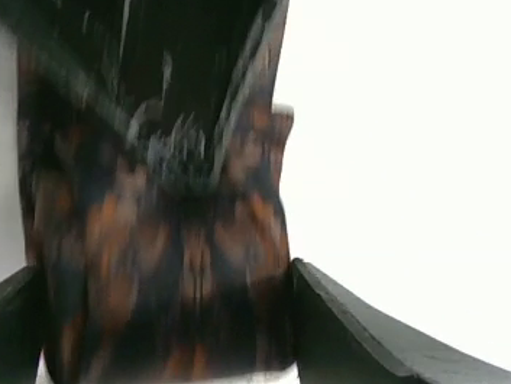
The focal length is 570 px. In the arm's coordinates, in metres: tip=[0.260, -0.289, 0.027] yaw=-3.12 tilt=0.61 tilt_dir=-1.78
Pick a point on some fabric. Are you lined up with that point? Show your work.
Fabric: pixel (171, 284)
Spot straight below the gripper: (165, 277)
Gap right in the picture ≈ -0.001 m
Gap up in the picture ≈ 0.008 m
Picture right, in the arm's axes = (cos(yaw), sin(yaw)) = (cos(-3.12), sin(-3.12)) = (-1.000, -0.022)
Picture up, in the arm's axes = (-sin(yaw), cos(yaw)) = (0.022, -1.000)
Move = gap right · picture right + gap up · picture up = -0.001 · (-1.000, -0.022) + 0.008 · (0.022, -1.000) = (0.001, -0.008) m
Goal = tip + move = (0.260, -0.289) + (0.001, -0.008) = (0.261, -0.297) m
Length of the move = √(0.001² + (-0.008)²) = 0.008 m
Lined up (within 0.02 m)? 0.008 < 0.02, so yes
